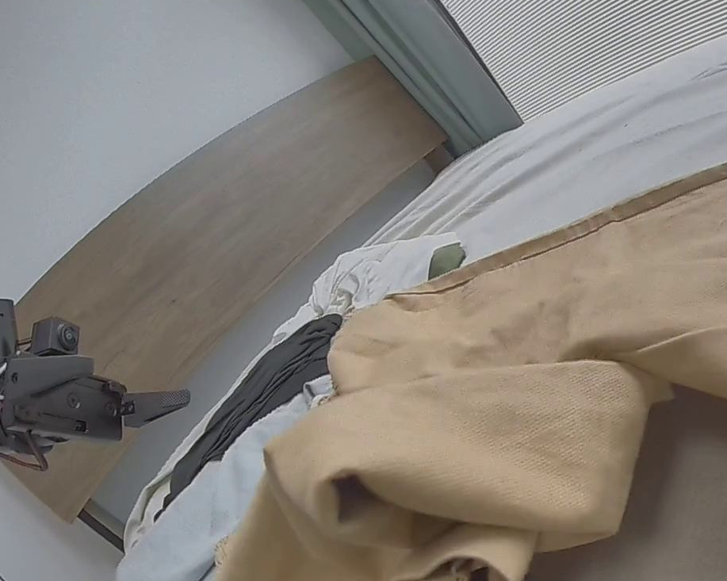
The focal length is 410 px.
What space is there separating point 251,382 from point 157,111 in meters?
0.88

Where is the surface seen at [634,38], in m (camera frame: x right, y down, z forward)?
(0.655, -0.714, 0.859)

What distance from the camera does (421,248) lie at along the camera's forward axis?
0.52m

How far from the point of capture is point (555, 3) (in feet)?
3.18

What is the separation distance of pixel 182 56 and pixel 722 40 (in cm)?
133.4

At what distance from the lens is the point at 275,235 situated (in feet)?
3.56

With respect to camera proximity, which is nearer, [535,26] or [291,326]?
[291,326]

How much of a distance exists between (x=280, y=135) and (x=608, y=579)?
1.23 m

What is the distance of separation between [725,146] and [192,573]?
1.930 feet

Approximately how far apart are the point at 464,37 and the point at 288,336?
3.814ft

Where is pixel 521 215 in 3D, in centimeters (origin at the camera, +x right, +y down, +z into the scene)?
(17.2, -8.8, 43.8)

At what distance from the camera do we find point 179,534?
1.283 feet

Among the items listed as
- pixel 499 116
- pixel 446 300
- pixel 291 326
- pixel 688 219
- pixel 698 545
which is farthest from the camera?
pixel 499 116

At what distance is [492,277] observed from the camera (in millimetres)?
340

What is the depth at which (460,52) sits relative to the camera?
1159 mm

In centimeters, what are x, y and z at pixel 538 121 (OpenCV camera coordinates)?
(42.7, -45.6, 97.9)

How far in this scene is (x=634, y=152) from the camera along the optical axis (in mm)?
347

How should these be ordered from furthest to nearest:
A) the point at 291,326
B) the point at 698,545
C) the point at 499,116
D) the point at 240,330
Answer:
the point at 499,116 → the point at 240,330 → the point at 291,326 → the point at 698,545

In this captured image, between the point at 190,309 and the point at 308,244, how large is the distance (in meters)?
0.34

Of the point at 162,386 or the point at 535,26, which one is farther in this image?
the point at 535,26

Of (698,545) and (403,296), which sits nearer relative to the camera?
(698,545)

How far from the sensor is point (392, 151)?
4.236ft

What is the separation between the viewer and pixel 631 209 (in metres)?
0.26
